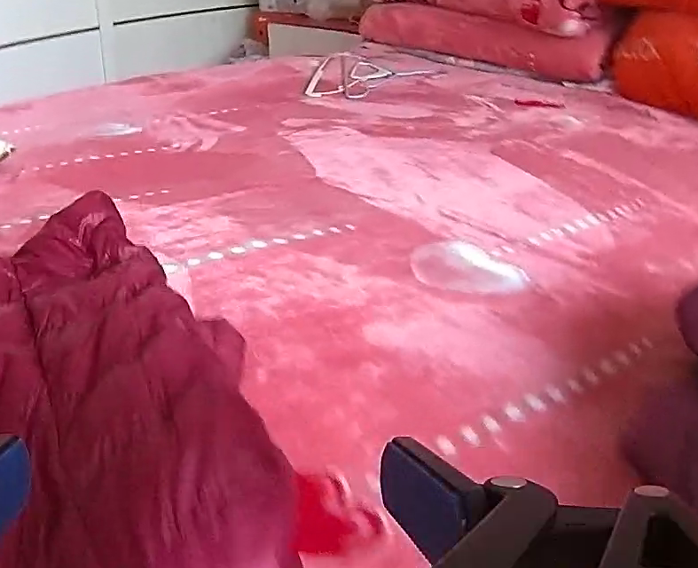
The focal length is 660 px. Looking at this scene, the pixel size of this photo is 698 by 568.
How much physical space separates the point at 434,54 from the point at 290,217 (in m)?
0.859

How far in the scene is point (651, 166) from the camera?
71.4cm

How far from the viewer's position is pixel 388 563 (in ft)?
0.836

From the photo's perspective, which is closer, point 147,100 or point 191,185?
point 191,185

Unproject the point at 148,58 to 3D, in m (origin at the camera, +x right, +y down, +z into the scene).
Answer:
(-0.654, -0.769, 2.063)

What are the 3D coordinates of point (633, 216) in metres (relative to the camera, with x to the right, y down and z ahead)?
(0.271, -0.064, 0.583)

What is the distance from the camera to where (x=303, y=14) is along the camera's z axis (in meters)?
1.977

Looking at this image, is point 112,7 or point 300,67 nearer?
point 300,67

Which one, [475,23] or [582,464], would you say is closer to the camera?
[582,464]

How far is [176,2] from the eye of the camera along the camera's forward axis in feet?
6.711

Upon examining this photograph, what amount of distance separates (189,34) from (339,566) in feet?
7.158

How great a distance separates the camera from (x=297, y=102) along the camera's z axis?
35.99 inches

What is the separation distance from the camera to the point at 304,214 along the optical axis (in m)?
0.555

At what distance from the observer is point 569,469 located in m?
0.306

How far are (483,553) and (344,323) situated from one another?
13.16 inches

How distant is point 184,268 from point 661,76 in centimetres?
84.9

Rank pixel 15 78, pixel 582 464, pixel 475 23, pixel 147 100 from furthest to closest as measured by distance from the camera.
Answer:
1. pixel 15 78
2. pixel 475 23
3. pixel 147 100
4. pixel 582 464

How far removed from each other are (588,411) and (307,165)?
41.2 cm

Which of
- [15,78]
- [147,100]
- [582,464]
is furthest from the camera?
[15,78]

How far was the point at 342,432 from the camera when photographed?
0.323m

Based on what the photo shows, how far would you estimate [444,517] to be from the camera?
108 mm

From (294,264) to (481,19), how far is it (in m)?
0.905

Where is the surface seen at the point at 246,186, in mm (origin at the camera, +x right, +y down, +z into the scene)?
(-95, -92, 611)
